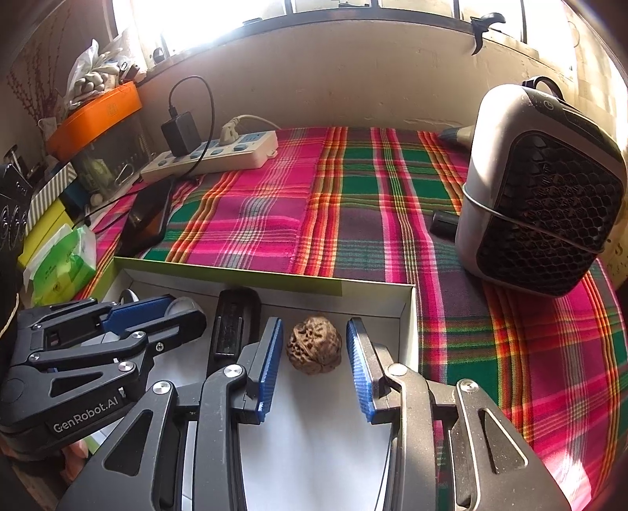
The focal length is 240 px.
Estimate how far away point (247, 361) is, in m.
0.09
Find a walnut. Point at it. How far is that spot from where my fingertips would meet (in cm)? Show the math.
Where the fingertips would meet: at (314, 330), depth: about 12.9 cm
Walnut: at (313, 345), depth: about 10.4 cm
Ahead = object depth - fingertip depth = 10.4 - 12.9 = -2.5 cm
Right of the fingertips: about -0.1 cm
Down from the fingertips: about 0.0 cm
Straight-line distance = sqrt(ahead^2 + right^2 + down^2) = sqrt((-2.5)^2 + (-0.1)^2 + 0.0^2) = 2.5 cm
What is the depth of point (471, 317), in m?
0.13
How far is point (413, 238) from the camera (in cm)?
17.8
